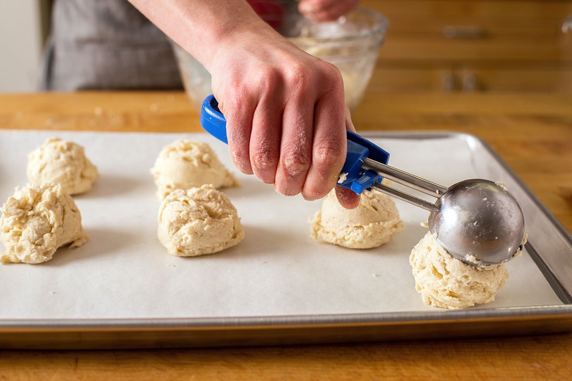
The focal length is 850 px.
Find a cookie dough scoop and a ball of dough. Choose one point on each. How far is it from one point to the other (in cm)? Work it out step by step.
Cookie dough scoop: pixel (454, 207), depth ≈ 52.6 cm
Ball of dough: pixel (452, 277), depth ≈ 54.3 cm
Gap across the image ≈ 4.5 cm
Depth gap = 54.3 - 52.6 = 1.7 cm
Distance = sqrt(gap across the image^2 + depth gap^2) = sqrt(4.5^2 + 1.7^2) = 4.8 cm
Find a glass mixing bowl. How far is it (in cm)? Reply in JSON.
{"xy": [315, 42], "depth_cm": 76.9}
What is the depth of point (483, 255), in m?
0.53
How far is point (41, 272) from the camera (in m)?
0.59
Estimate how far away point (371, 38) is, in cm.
80.5
